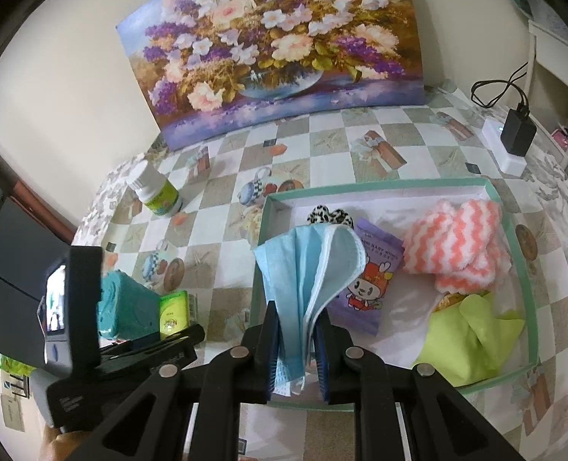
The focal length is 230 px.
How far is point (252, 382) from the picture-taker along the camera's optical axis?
64 mm

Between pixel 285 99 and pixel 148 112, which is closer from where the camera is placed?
pixel 285 99

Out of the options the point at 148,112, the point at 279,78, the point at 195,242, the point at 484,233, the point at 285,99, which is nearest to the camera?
the point at 484,233

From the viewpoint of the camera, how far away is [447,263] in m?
0.161

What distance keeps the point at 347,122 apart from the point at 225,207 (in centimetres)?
26.0

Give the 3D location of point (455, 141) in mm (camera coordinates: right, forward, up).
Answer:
(283, 292, 155)

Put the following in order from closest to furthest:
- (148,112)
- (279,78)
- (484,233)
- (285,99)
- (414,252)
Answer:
1. (484,233)
2. (414,252)
3. (279,78)
4. (285,99)
5. (148,112)

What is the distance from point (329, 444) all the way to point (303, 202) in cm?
27.9

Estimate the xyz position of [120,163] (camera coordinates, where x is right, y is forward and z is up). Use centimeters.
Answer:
(-59.7, 67.6, 25.4)

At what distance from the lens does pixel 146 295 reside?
25.4cm

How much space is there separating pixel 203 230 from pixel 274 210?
0.389 ft

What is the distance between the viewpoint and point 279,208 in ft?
1.004

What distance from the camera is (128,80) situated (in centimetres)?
43.5

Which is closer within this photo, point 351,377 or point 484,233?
point 351,377

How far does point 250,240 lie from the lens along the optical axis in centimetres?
30.4

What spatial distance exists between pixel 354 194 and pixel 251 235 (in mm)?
143

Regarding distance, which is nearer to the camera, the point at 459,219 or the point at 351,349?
the point at 351,349

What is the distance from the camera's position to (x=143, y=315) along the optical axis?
0.779 feet

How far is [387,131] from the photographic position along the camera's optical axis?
340mm

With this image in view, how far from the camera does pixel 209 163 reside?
437 mm

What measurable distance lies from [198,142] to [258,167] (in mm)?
238

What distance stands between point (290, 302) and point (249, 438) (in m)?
0.191

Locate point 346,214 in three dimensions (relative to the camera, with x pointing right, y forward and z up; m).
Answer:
(0.067, 0.248, 0.018)
